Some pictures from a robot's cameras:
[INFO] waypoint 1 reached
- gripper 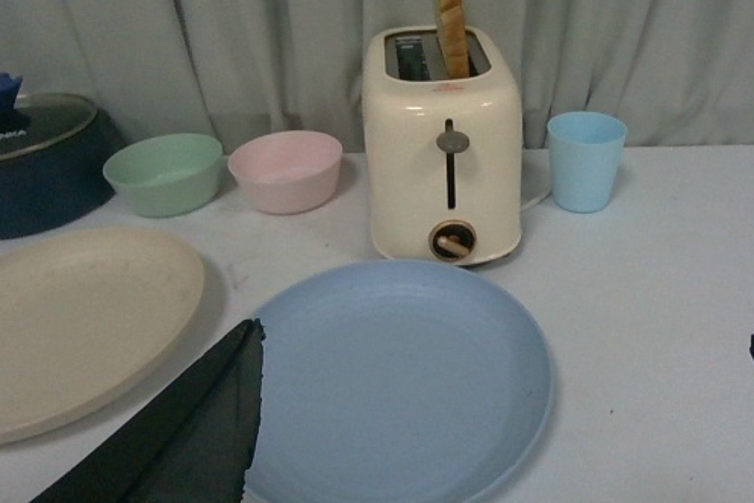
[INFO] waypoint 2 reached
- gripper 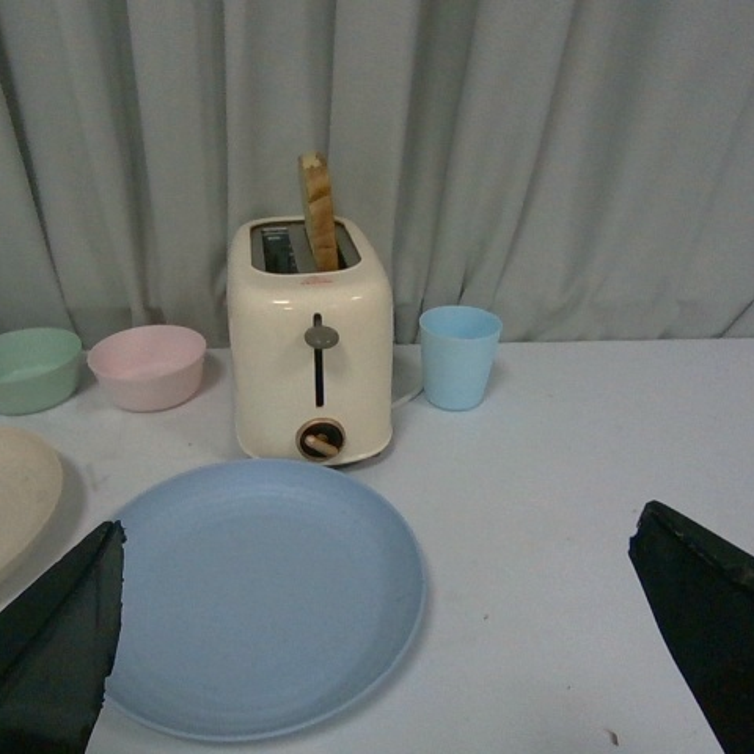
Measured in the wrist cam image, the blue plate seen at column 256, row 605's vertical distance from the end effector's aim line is 25.5 cm down.
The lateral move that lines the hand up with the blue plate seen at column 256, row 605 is 3.8 cm left.
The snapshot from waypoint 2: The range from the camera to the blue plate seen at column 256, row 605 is 40.2 cm.
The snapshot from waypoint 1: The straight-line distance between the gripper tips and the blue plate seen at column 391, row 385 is 33.7 cm.
